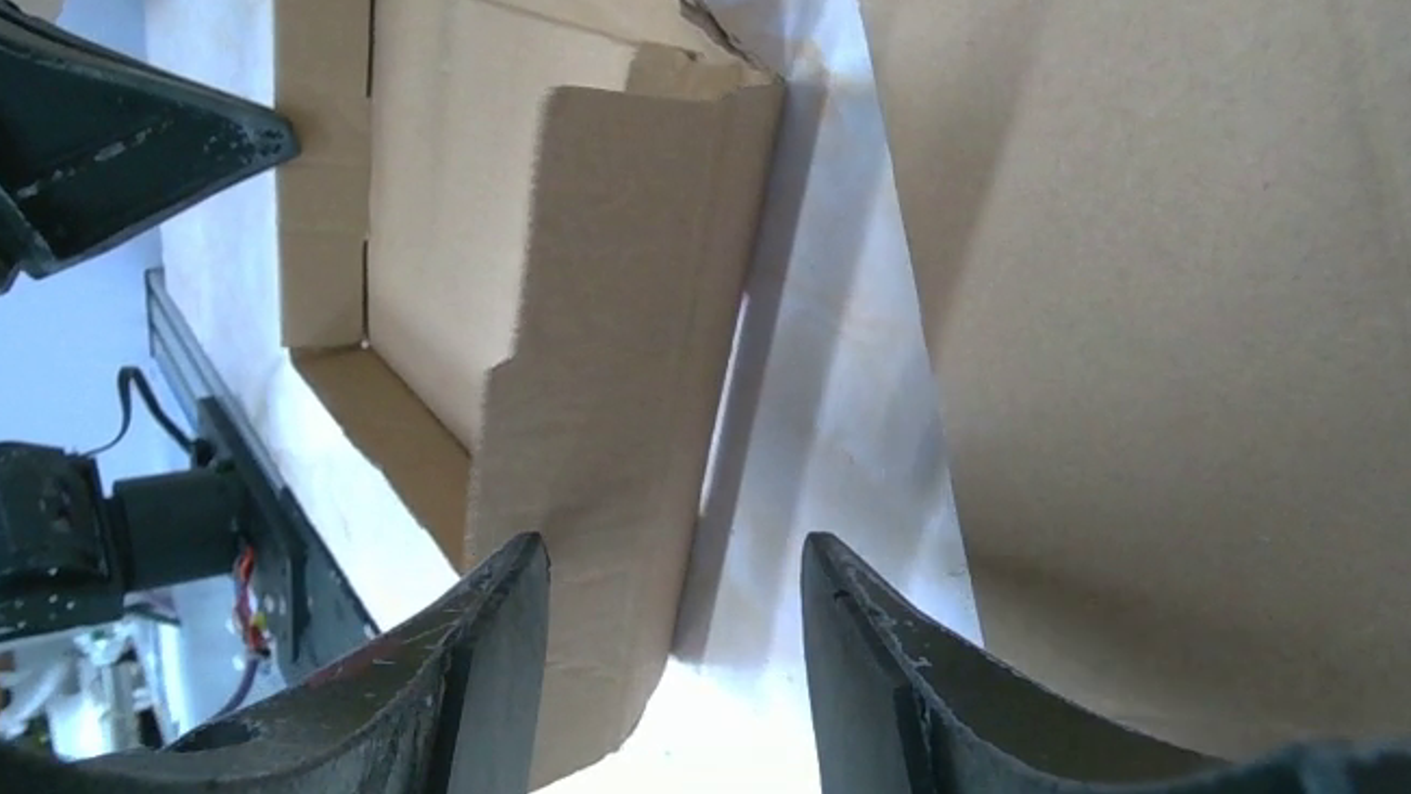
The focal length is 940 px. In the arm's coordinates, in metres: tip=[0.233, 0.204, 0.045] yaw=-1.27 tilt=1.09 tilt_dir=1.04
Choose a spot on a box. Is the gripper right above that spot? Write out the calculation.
Box: pixel (542, 443)
Spot straight below the gripper: (830, 518)
Offset right in the image ≈ -0.018 m
Offset up in the image ≈ 0.016 m
Image right, in the arm's axes = (cos(yaw), sin(yaw)) = (cos(-1.27), sin(-1.27)) = (0.296, -0.955)
Image up, in the arm's axes = (-sin(yaw), cos(yaw)) = (0.955, 0.296)
Move = offset right · image right + offset up · image up = -0.018 · (0.296, -0.955) + 0.016 · (0.955, 0.296) = (0.010, 0.022) m
New position = tip + move = (0.233, 0.204) + (0.010, 0.022) = (0.243, 0.226) m
Distance to move = √(0.010² + 0.022²) = 0.024 m
Lined up (within 0.02 m)? 0.024 ≥ 0.02, so no
